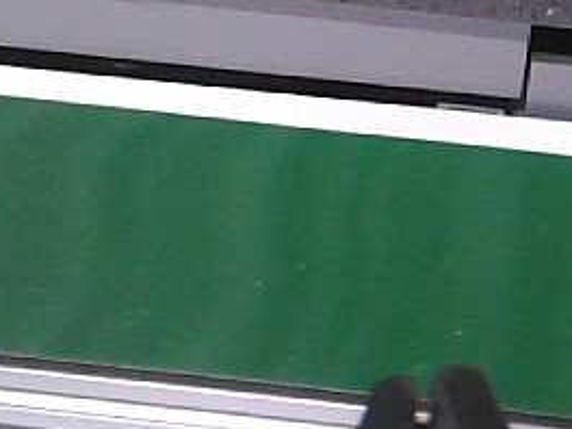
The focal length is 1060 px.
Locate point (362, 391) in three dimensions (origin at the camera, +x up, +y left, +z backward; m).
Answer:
(-0.046, -0.020, -0.282)

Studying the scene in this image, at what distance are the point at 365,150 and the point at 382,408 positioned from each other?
0.969ft

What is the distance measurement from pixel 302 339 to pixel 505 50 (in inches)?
12.64

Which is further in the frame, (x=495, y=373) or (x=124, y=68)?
(x=124, y=68)

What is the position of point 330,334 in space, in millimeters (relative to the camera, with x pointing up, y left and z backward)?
(-34, -13, -302)

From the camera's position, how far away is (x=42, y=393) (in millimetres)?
296

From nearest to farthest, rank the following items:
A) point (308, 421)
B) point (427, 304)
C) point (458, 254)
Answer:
point (308, 421), point (427, 304), point (458, 254)

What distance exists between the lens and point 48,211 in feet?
1.172

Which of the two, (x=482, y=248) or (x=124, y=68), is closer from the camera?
(x=482, y=248)

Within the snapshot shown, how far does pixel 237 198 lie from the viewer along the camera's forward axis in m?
0.365

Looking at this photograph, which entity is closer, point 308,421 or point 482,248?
point 308,421

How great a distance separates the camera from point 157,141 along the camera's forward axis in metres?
0.398

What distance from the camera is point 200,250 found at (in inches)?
13.31

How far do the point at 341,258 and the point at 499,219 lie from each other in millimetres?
59

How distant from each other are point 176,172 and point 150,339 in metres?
0.093

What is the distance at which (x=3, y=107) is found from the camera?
41.9cm

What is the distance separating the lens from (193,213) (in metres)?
0.357

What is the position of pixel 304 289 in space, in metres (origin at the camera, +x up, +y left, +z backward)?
(-0.022, -0.006, -0.322)

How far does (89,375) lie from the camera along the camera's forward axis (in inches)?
11.45

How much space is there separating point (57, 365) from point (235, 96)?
32.6 centimetres

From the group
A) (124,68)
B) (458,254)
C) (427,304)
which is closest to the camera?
(427,304)

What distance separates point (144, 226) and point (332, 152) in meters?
0.080

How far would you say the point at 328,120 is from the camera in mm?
579
